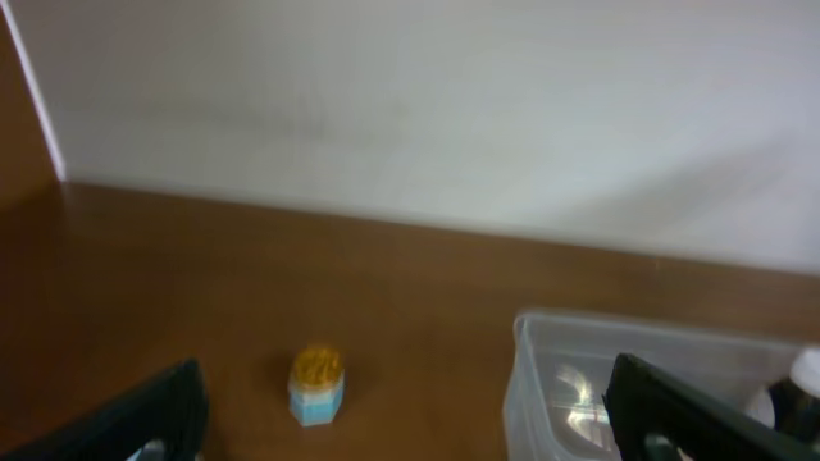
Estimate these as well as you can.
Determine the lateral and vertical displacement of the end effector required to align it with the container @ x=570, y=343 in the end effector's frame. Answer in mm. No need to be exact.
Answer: right: 133, down: 163
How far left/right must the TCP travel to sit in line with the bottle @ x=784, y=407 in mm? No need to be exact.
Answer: right: 285
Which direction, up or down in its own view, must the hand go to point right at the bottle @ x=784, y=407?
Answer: down
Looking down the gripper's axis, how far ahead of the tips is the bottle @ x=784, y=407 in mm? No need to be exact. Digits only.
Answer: 153
